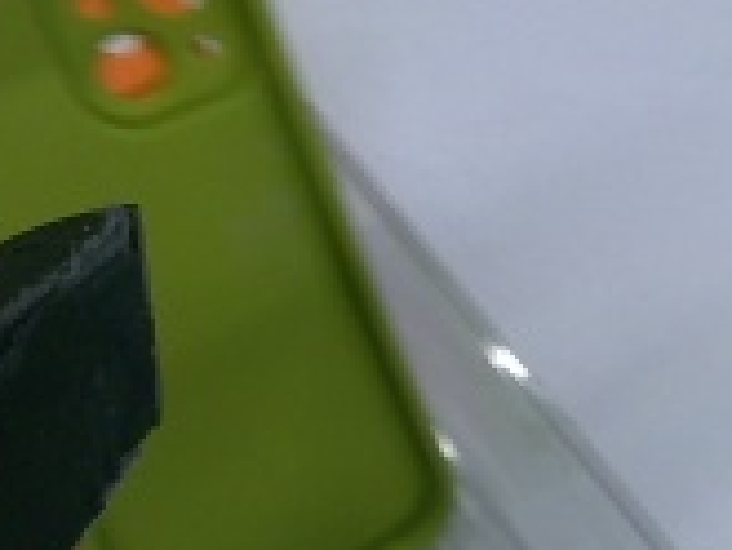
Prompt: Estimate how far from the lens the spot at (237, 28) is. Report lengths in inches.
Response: Around 8.0 inches

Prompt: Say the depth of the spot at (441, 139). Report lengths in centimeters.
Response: Around 30.4 centimeters

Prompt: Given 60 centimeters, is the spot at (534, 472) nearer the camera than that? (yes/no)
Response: Yes

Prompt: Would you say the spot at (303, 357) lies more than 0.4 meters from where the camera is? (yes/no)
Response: No

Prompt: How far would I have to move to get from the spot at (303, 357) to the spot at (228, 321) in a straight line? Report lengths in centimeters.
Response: Around 1.9 centimeters

